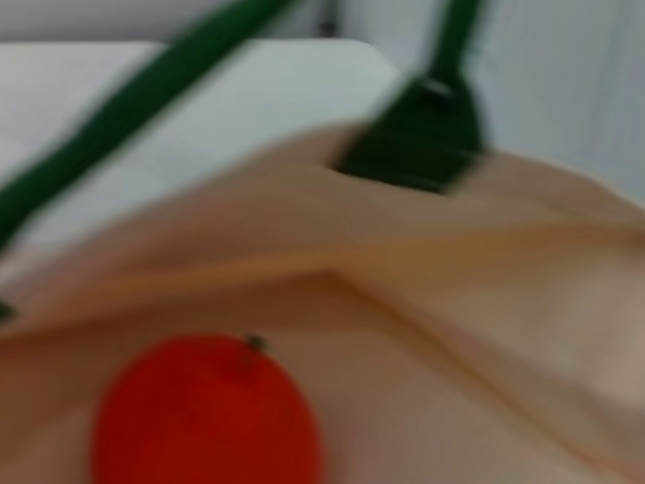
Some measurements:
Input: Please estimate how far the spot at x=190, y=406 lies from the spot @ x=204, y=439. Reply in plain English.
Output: A straight line from the spot at x=190, y=406 to the spot @ x=204, y=439 would be 1.3 cm long.
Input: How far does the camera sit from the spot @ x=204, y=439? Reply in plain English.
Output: The spot @ x=204, y=439 lies at roughly 29.5 cm from the camera.
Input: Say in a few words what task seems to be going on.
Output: Packing or unpacking a bag
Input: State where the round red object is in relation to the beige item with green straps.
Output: The round red object is inside the beige bag.
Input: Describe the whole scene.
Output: A blurry close-up looks into an open beige bag with dark green handles. A round, bright red object with a small green stem, resembling a tomato, sits inside it. Behind the bag are a white surface and a pale grey background.
